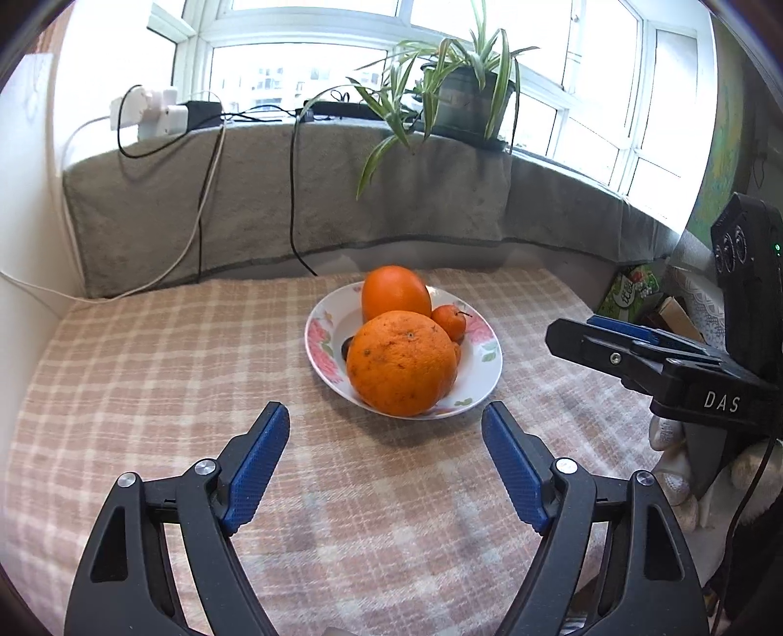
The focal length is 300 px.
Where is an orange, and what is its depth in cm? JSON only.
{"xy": [401, 365], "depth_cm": 17.5}
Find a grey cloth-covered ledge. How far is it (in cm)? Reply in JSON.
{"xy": [575, 219], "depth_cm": 47.9}
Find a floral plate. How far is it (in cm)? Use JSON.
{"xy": [335, 319], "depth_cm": 28.7}
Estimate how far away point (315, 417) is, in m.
0.23
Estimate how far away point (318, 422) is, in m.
0.22
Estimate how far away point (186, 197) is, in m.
0.28
